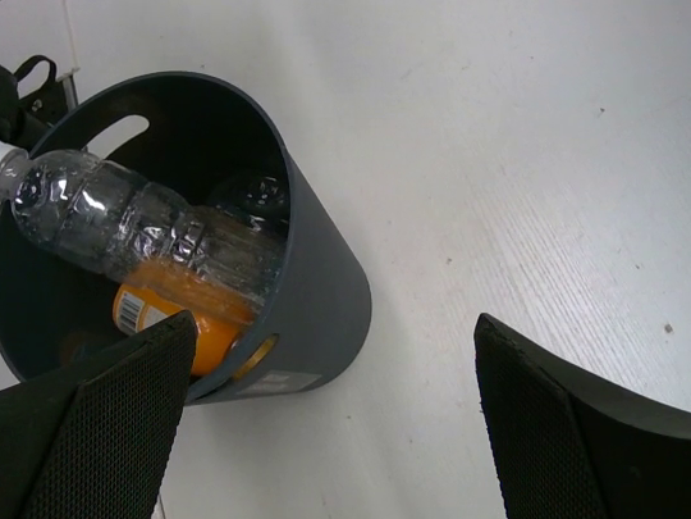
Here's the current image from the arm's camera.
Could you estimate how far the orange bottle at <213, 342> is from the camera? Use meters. 0.33 m
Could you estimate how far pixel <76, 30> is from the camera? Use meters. 0.69 m
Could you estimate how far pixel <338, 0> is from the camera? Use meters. 0.58 m
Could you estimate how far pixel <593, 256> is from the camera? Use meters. 0.43 m
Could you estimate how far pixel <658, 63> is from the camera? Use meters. 0.46 m
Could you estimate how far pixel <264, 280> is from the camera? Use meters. 0.31 m
